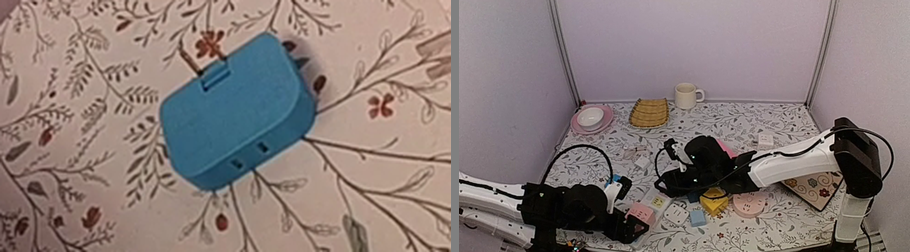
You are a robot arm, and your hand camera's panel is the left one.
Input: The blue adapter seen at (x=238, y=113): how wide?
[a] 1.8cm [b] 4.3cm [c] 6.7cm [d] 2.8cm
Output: c
